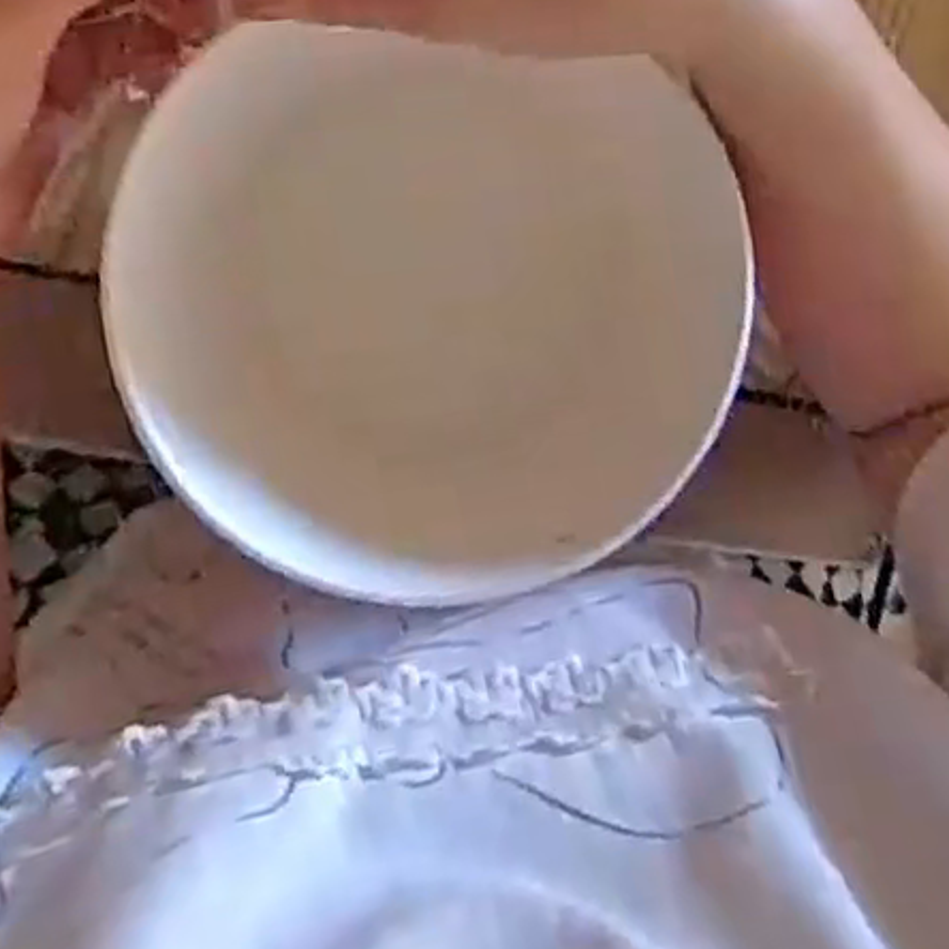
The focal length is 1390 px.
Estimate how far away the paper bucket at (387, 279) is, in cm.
43.1
